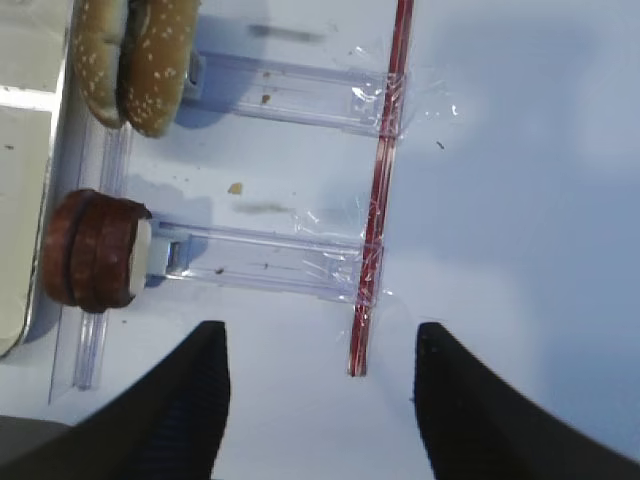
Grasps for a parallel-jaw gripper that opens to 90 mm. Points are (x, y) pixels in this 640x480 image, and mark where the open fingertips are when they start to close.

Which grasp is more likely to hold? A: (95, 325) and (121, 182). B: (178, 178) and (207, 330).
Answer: A

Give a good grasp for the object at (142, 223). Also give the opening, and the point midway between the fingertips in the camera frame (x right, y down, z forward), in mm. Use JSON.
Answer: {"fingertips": [[102, 166], [135, 323]], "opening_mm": 88, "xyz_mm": [-112, 11, 269]}

